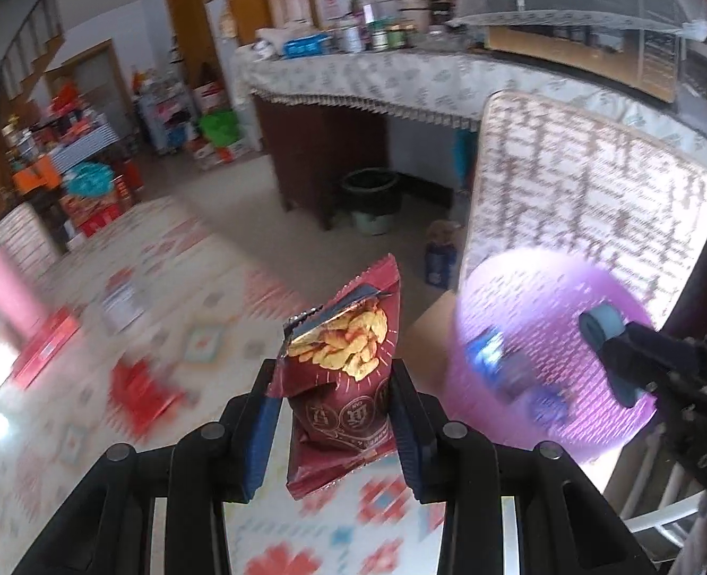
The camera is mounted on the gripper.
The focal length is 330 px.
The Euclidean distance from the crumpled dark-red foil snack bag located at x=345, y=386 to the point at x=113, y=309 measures 0.324 metres.
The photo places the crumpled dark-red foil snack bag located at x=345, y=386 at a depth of 0.096 metres.
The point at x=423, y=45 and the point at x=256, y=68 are 0.819 metres apart.
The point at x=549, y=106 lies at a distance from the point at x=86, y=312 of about 0.729 metres.
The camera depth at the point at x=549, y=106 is 0.366 metres.
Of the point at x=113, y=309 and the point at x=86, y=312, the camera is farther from the point at x=86, y=312.
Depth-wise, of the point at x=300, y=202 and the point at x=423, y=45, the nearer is the point at x=423, y=45.
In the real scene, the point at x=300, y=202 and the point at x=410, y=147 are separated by 0.675 metres, point to point.
